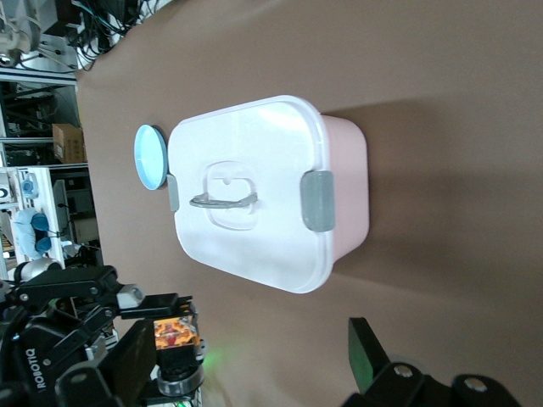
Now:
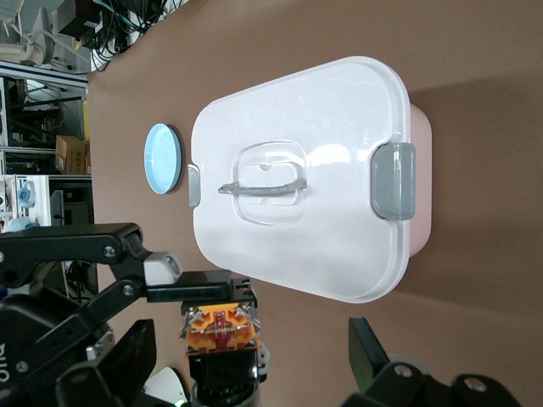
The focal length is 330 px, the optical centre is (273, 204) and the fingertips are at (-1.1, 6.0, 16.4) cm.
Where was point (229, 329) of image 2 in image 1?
[175, 333]
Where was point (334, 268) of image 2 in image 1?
[281, 267]
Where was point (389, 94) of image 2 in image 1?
[310, 131]
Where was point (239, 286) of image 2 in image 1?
[183, 303]
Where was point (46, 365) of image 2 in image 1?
[61, 360]
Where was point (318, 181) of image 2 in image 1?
[265, 196]
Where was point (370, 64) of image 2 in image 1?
[296, 103]
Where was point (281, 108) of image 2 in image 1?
[234, 133]
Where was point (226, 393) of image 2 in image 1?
[177, 371]
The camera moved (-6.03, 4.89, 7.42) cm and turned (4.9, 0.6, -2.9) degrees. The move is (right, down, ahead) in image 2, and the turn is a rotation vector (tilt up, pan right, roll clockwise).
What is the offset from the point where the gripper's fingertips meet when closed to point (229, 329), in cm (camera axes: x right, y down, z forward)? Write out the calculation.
Match in image 1: (175, 333)
Lens distortion: small
With the camera's turn undone = (175, 333) rotated by (-4.9, -0.6, 2.9) degrees = (160, 362)
Parallax in x = 160 − 229 = -69 px
Pixels from centre = 160 − 273 = -113 px
Depth = (focal length × move right − pixels from centre × move ahead) / parallax = (330 × (-6.03) − (-113) × 7.42) / (-69) = (-1989.9 − (-838.46)) / (-69) = -1151.44 / (-69) = 16.7 cm
Right of the camera = (x − centre x) × depth / focal length = (229 − 273) × 16.7 / 330 = -2.2 cm
Down from the camera = (y − centre y) × depth / focal length = (329 − 204) × 16.7 / 330 = 6.3 cm
Offset = (right, down, depth) − fingertips = (-2.2, 6.3, 16.7) − (-1.1, 6.0, 16.4) = (-1.1, 0.3, 0.3) cm
Would closing now pinch that exact spot? yes
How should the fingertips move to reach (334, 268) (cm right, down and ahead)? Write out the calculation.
Match in image 1: (281, 267)
Lens distortion: small
With the camera's turn undone = (281, 267) rotated by (-4.9, -0.6, 2.9) degrees = (274, 297)
Parallax in x = 274 − 334 = -60 px
Pixels from centre = 274 − 273 = 1 px
Depth = (focal length × move right − pixels from centre × move ahead) / parallax = (330 × (-6.03) − 1 × 7.42) / (-60) = (-1989.9 − 7.42) / (-60) = -1997.32 / (-60) = 33.3 cm
Right of the camera = (x − centre x) × depth / focal length = (334 − 273) × 33.3 / 330 = 6.2 cm
Down from the camera = (y − centre y) × depth / focal length = (268 − 204) × 33.3 / 330 = 6.5 cm
Offset = (right, down, depth) − fingertips = (6.2, 6.5, 33.3) − (-1.1, 6.0, 16.4) = (7.3, 0.5, 16.9) cm
Would closing now pinch that exact spot? no
